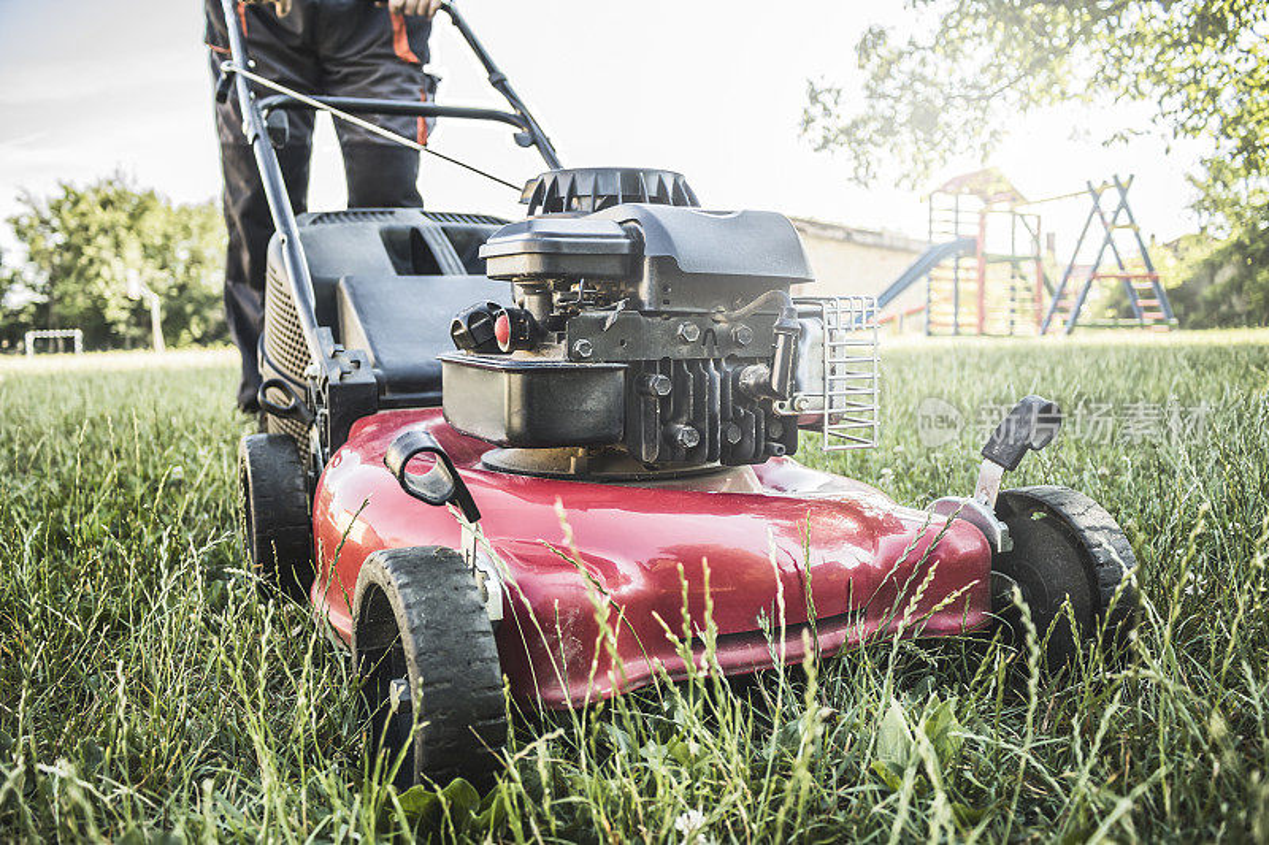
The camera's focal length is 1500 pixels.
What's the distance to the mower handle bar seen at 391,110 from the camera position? approx. 187.5 cm
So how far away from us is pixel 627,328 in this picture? approx. 137.4 cm
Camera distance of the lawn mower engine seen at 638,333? approx. 137.9 cm
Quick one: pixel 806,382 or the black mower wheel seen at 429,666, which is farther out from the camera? pixel 806,382
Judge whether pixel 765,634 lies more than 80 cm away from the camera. yes
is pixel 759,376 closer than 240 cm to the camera yes
